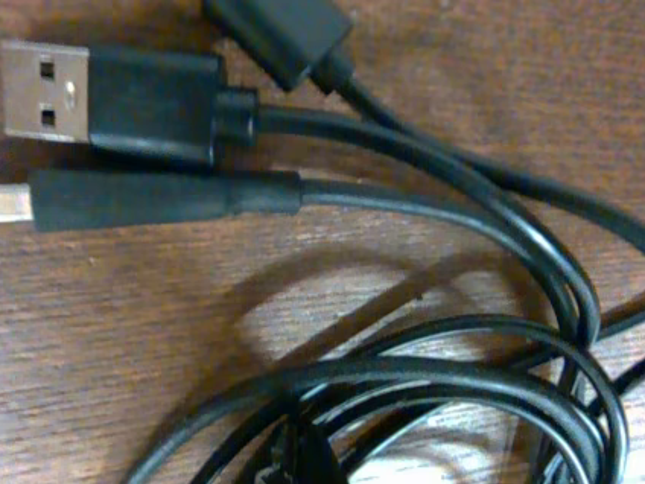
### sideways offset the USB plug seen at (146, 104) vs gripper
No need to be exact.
left by 2 centimeters

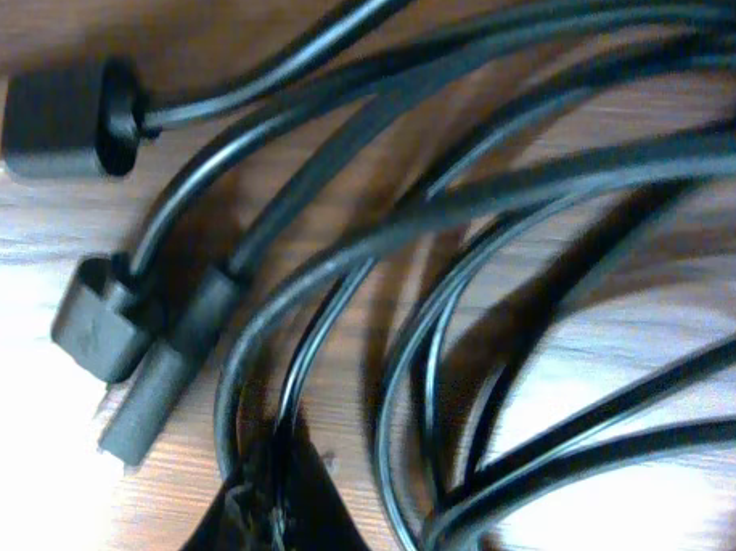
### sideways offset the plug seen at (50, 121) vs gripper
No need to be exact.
left by 3 centimeters

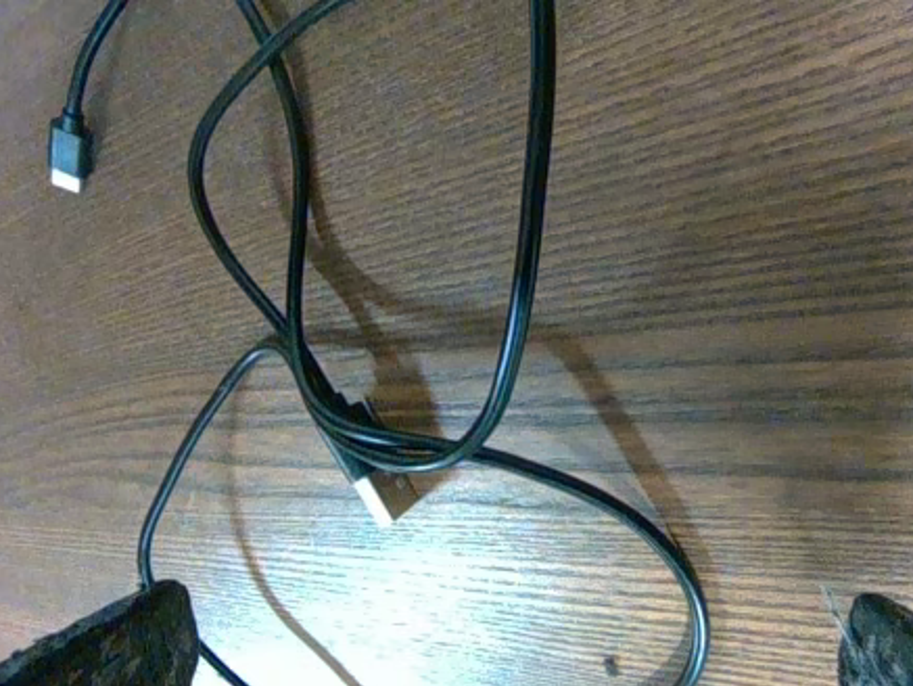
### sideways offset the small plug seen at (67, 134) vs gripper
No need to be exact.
left by 14 centimeters

